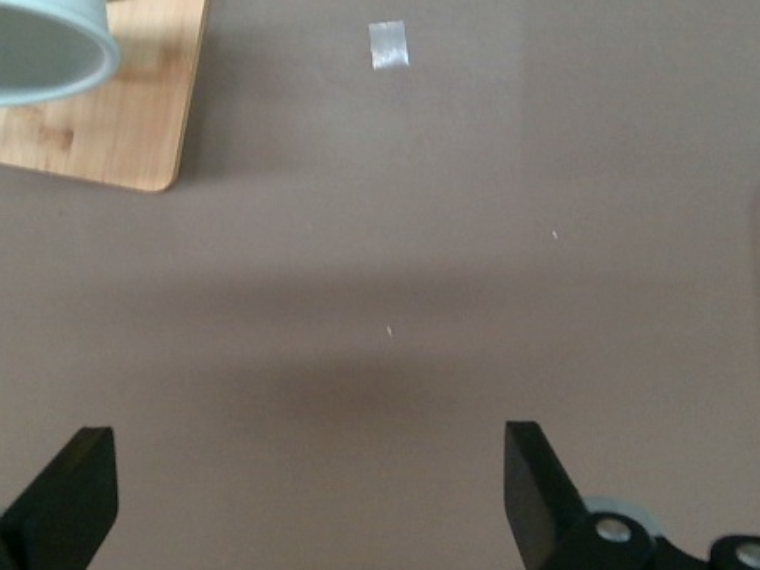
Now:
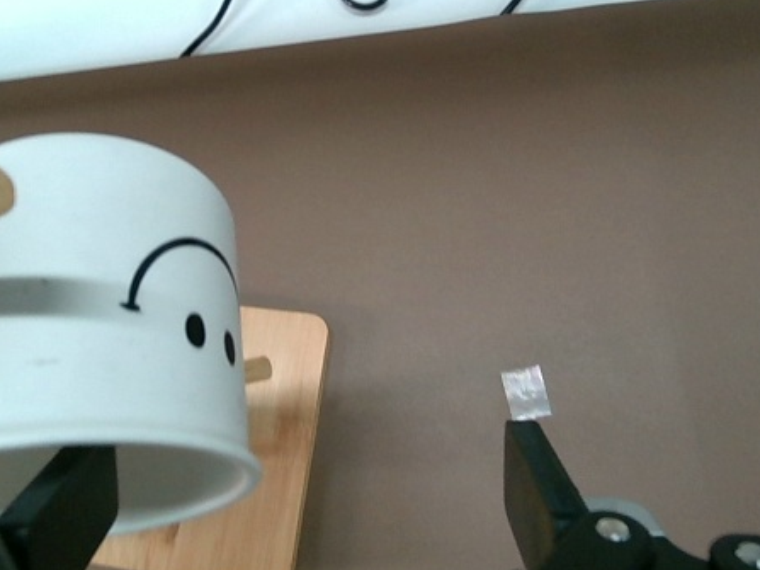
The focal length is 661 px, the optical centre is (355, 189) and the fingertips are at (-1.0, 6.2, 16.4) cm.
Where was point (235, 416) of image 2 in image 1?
[91, 0]
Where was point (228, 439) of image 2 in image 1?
[85, 17]
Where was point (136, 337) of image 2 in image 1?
out of view
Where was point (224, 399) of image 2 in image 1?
out of view
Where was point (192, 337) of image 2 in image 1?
out of view
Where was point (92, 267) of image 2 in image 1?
out of view
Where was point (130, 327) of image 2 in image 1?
out of view
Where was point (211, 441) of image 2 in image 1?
[69, 14]
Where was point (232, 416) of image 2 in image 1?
out of view
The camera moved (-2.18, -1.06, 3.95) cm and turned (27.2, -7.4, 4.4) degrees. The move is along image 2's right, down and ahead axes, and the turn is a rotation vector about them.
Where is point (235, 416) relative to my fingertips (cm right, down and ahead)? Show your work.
Same point in image 1: (91, 0)
Lens distortion: small
With the camera's turn undone = (91, 0) rotated by (-27.2, 7.4, -4.4) degrees = (189, 338)
Disparity in y = 338 - 416 = -78 px
Pixels from centre = 338 - 189 = 149 px
Depth = (focal length * move down - pixels from centre * move ahead) / disparity = (661 * (-1.06) - 149 * 3.95) / (-78) = (-700.66 - 588.55) / (-78) = -1289.21 / (-78) = 16.5 cm
Right of the camera = (x - centre x) * depth / focal length = (235 - 355) * 16.5 / 661 = -3.0 cm
Down from the camera = (y - centre y) * depth / focal length = (416 - 189) * 16.5 / 661 = 5.7 cm
From the fingertips = (right, down, depth) - fingertips = (-3.0, 5.7, 16.5) - (-1.0, 6.2, 16.4) = (-2.0, -0.5, 0.1) cm
Between the fingers? yes
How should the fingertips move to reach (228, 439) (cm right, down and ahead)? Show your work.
Same point in image 1: (85, 17)
Lens distortion: small
With the camera's turn undone = (85, 17) rotated by (-27.2, 7.4, -4.4) degrees = (182, 355)
Disparity in y = 355 - 439 = -84 px
Pixels from centre = 355 - 189 = 166 px
Depth = (focal length * move down - pixels from centre * move ahead) / disparity = (661 * (-1.06) - 166 * 3.95) / (-84) = (-700.66 - 655.7) / (-84) = -1356.36 / (-84) = 16.1 cm
Right of the camera = (x - centre x) * depth / focal length = (228 - 355) * 16.1 / 661 = -3.1 cm
Down from the camera = (y - centre y) * depth / focal length = (439 - 189) * 16.1 / 661 = 6.1 cm
From the fingertips = (right, down, depth) - fingertips = (-3.1, 6.1, 16.1) - (-1.0, 6.2, 16.4) = (-2.1, -0.1, -0.3) cm
Between the fingers? maybe
